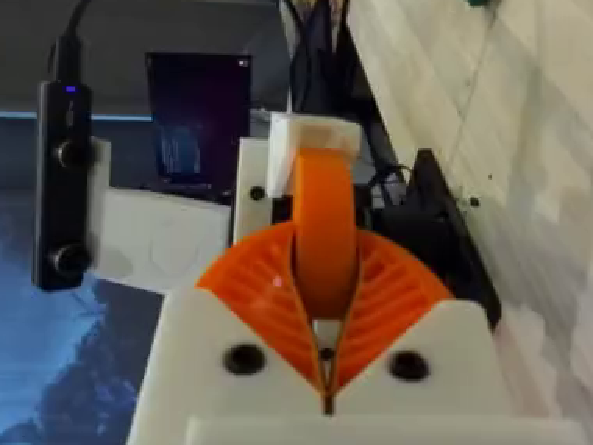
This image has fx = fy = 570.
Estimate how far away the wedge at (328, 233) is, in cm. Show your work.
Real size ≈ 2.0 cm
Opposite edges: (295, 233), (358, 233)
Size in the image = 358 - 295 = 63 px
Distance from the camera = focal length · real size / size in the image = 570 · 2.0 / 63 = 18.1 cm
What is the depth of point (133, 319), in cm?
291.7
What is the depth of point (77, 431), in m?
2.558
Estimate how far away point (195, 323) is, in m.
0.152
